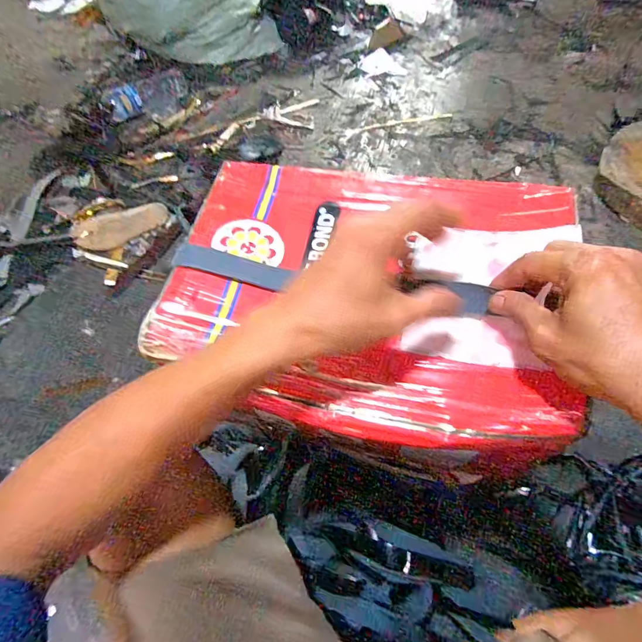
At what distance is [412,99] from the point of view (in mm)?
1324

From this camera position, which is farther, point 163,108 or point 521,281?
point 163,108

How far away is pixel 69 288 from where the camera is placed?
3.194 feet

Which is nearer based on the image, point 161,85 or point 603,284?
point 603,284

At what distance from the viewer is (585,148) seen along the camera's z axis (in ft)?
3.661

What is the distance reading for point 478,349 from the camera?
326mm

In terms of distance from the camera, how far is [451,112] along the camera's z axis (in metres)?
1.283

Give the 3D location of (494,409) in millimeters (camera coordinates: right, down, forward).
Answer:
(131, 66, 305)

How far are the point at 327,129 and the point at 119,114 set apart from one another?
2.099ft

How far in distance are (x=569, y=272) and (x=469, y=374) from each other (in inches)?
4.35

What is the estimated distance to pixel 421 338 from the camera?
34.2 centimetres

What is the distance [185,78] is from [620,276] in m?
1.604

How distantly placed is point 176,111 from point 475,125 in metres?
0.949

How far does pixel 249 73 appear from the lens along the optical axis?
144.2 centimetres

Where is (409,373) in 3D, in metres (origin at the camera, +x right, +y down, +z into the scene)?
(0.074, 0.043, 0.336)

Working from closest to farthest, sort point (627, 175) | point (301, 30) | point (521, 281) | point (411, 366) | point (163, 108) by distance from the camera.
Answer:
point (521, 281) → point (411, 366) → point (627, 175) → point (163, 108) → point (301, 30)

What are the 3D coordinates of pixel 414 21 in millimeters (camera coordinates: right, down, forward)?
(350, -1120, 1519)

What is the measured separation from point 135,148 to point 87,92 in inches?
10.18

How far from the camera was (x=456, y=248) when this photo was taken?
373 millimetres

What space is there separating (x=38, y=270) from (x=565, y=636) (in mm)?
1170

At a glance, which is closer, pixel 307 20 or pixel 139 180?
pixel 139 180

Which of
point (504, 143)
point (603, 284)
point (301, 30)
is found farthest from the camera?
point (301, 30)

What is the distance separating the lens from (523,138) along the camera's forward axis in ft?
3.878
